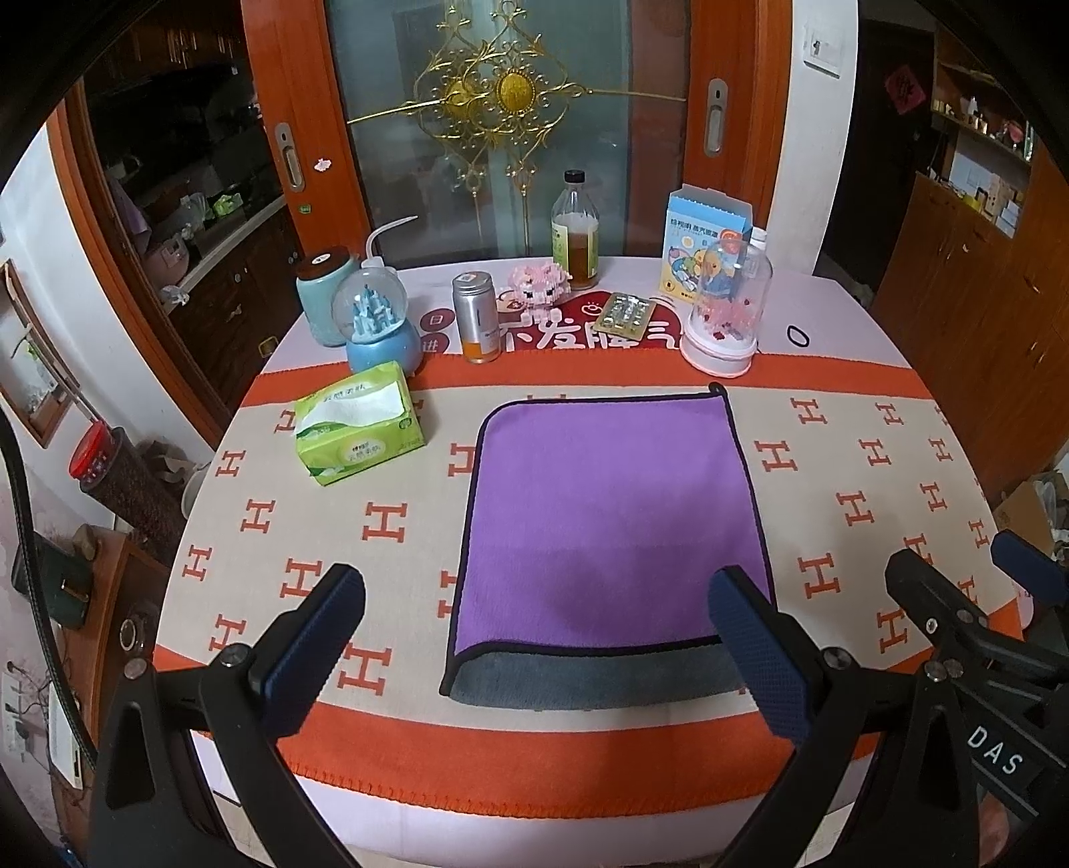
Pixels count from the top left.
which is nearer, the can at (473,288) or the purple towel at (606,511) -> the purple towel
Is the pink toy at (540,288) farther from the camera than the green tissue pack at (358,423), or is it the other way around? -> the pink toy
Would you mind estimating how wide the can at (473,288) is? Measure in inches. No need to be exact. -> around 2 inches
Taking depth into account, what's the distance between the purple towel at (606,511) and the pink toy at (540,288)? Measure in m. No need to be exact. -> around 0.33 metres
